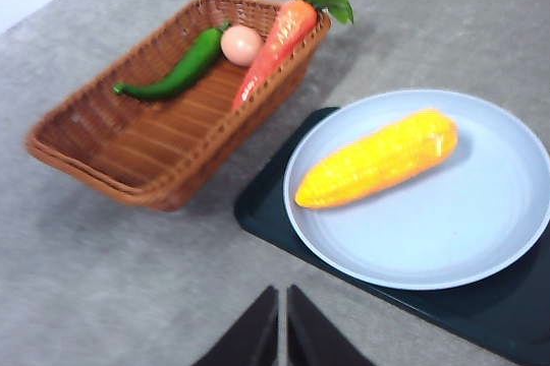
To place the red-orange carrot at the brown wicker basket near <166, 114>, the robot would have to move it horizontally to the left in the image.
Since the light-blue plate near <476, 209> won't move, the orange-yellow corn must go to the right in the image to meet it.
toward the green pepper, the camera-relative depth direction for the orange-yellow corn: farther
The photo shows the red-orange carrot, relative to the flat black tray near <547, 301>, on the left.
Which way the flat black tray near <547, 301> moves to reach the green pepper, left or right in the image: left.
